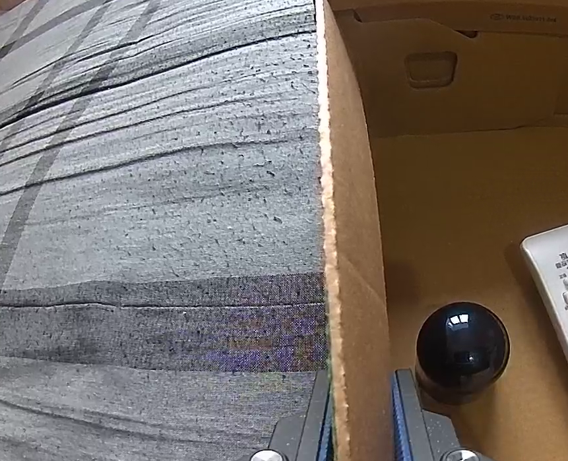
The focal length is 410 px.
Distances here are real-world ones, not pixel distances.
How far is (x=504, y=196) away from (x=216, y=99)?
0.23 meters

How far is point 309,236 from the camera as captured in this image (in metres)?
0.22

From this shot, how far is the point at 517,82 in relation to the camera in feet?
0.68

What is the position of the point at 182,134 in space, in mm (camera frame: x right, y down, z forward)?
(-81, -76, 307)

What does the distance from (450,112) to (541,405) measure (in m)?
0.18

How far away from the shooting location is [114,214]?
280mm

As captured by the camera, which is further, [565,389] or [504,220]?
[504,220]

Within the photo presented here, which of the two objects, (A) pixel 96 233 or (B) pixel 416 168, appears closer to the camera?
(B) pixel 416 168

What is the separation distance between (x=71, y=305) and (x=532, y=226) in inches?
11.21

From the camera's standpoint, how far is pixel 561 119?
0.22 meters

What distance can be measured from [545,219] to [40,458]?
329mm

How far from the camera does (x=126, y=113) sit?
355mm

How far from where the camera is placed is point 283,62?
1.078ft

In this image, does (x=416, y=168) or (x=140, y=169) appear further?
(x=140, y=169)

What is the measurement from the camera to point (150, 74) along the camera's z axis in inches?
15.23

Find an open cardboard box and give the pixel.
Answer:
[350, 245]

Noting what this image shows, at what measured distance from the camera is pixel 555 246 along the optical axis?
0.16 metres

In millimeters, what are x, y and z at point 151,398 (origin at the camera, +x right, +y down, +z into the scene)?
(-73, 84, 192)
